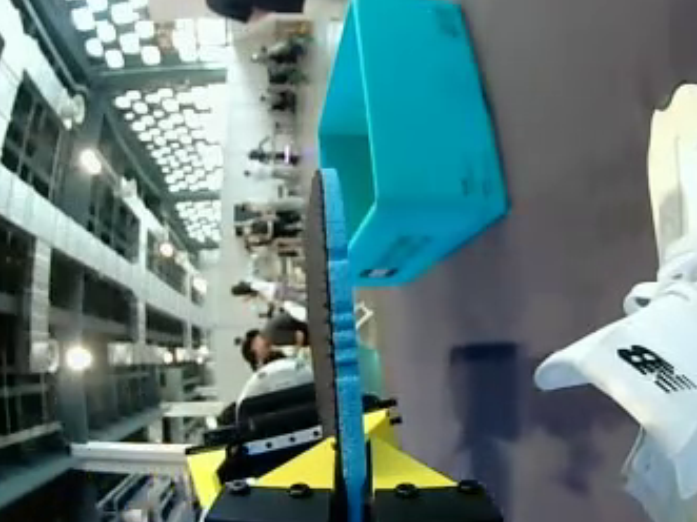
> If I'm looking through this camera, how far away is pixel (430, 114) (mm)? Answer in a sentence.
Relative to the camera, pixel (430, 114) sits at a depth of 434 millimeters.
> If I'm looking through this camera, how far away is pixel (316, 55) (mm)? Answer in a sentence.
Relative to the camera, pixel (316, 55) sits at a depth of 5850 millimeters.
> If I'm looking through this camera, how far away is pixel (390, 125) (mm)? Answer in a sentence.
Relative to the camera, pixel (390, 125) sits at a depth of 420 millimeters.
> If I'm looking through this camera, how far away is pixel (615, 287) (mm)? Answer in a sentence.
Relative to the camera, pixel (615, 287) sits at a depth of 278 millimeters.
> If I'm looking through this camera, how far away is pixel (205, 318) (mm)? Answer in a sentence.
Relative to the camera, pixel (205, 318) sits at a depth of 7445 millimeters.
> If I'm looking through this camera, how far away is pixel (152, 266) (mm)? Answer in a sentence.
Relative to the camera, pixel (152, 266) sits at a depth of 7403 millimeters.
